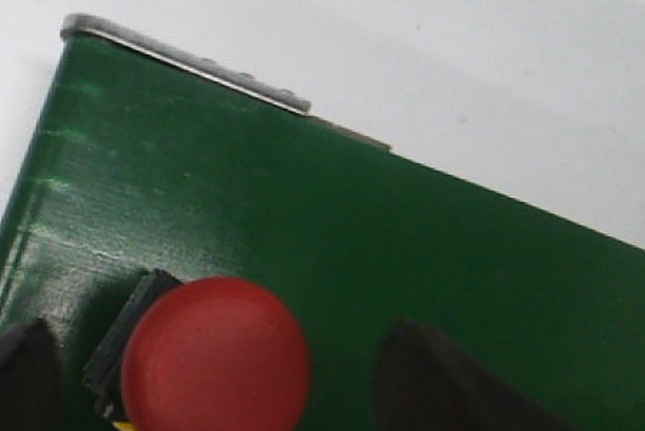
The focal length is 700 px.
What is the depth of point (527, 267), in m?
0.243
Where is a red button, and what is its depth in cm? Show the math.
Location: (216, 367)
Opposite edges: (122, 376), (309, 376)
Apparent size = 309 - 122 = 187 px
Actual size ≈ 4.0 cm
Distance from the camera = focal length × actual size / apparent size = 700 × 4.0 / 187 = 15.0 cm
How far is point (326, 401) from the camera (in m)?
0.219
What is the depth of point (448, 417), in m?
0.095
